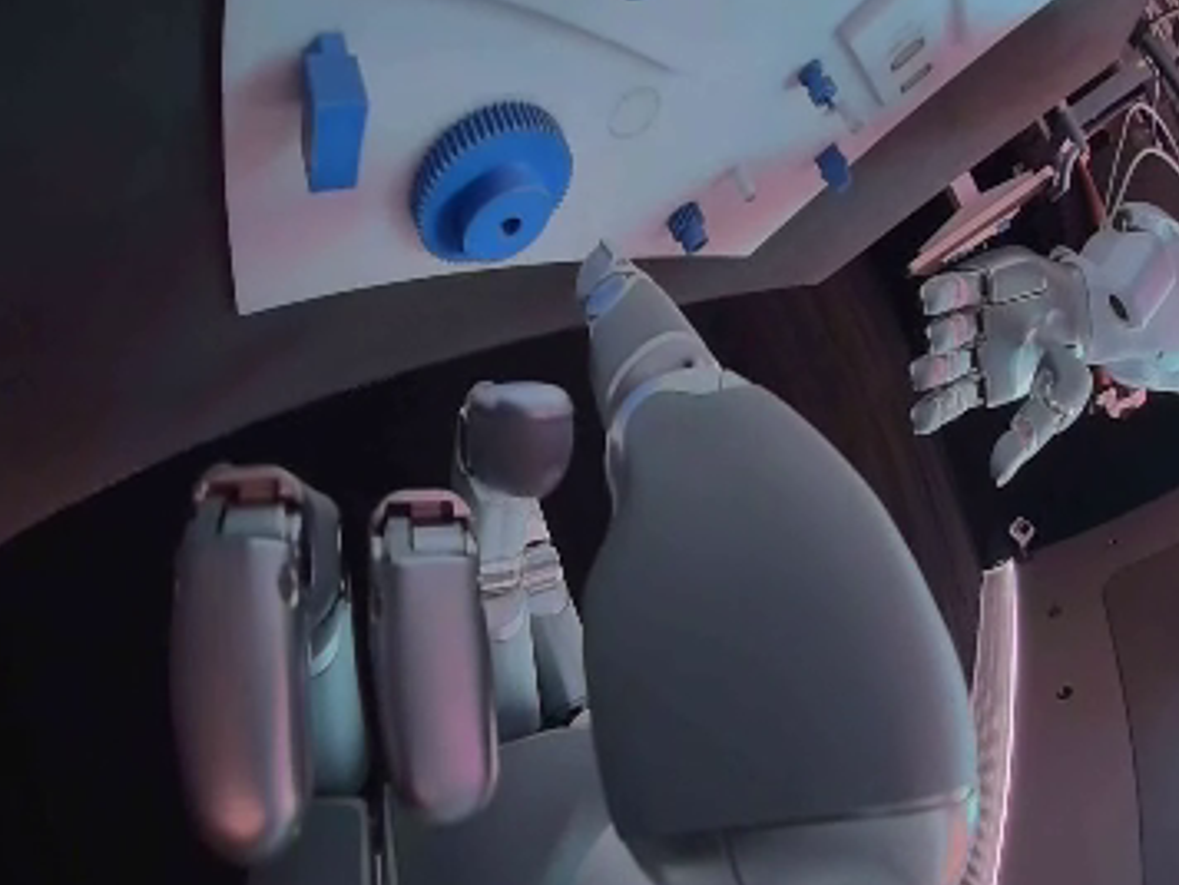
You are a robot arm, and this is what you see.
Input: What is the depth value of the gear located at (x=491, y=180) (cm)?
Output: 13.1 centimetres
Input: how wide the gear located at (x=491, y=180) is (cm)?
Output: 5.7 centimetres
